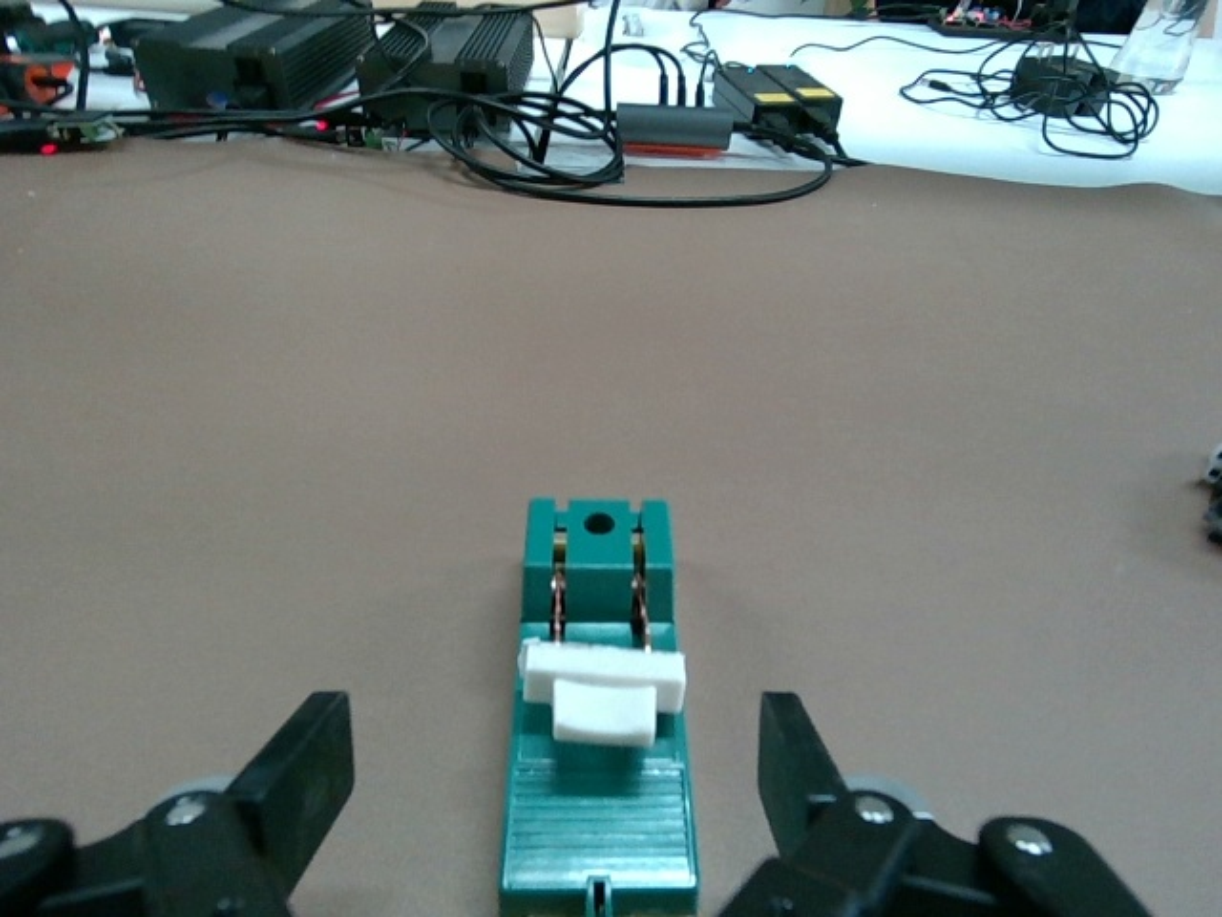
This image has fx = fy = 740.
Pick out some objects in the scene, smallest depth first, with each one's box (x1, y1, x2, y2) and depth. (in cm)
green knife switch: [500, 499, 699, 917]; 16.6 cm
black power supply: [357, 2, 533, 132]; 60.3 cm
black power supply: [136, 0, 372, 109]; 60.7 cm
black power supply: [712, 65, 842, 141]; 65.2 cm
clear plastic bottle: [1111, 0, 1207, 94]; 84.4 cm

